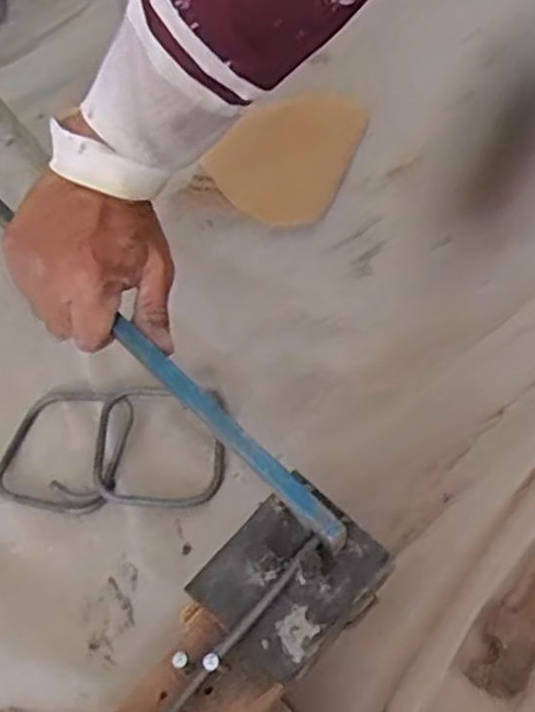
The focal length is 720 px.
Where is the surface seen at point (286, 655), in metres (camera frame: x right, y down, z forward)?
(0.011, 0.162, 0.377)

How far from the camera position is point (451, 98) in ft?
2.42

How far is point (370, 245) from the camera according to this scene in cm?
65.3

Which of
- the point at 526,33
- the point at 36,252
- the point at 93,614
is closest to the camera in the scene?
the point at 36,252

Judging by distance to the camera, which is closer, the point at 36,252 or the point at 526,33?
the point at 36,252

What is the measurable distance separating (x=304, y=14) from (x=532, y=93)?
0.43 metres

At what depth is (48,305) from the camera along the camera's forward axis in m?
0.44

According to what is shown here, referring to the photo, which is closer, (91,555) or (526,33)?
(91,555)

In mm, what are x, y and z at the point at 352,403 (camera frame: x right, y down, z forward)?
(70, 39, 563)

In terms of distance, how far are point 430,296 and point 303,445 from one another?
0.17 meters

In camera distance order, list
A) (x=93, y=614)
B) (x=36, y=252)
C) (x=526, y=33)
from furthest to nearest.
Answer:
(x=526, y=33), (x=93, y=614), (x=36, y=252)

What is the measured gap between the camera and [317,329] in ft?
1.98

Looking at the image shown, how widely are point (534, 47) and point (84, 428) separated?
593mm

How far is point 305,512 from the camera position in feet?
1.25

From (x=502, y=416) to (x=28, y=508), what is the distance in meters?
0.37

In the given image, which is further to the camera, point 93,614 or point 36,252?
point 93,614

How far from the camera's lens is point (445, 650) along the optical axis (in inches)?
17.43

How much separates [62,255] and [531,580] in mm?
362

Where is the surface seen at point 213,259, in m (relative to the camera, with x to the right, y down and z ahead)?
(-0.044, -0.083, 0.659)

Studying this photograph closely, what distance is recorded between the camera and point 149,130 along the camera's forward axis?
430 millimetres

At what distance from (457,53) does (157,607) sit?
61.7cm

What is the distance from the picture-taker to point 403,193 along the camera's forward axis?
677 millimetres

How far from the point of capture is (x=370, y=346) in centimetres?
58.8
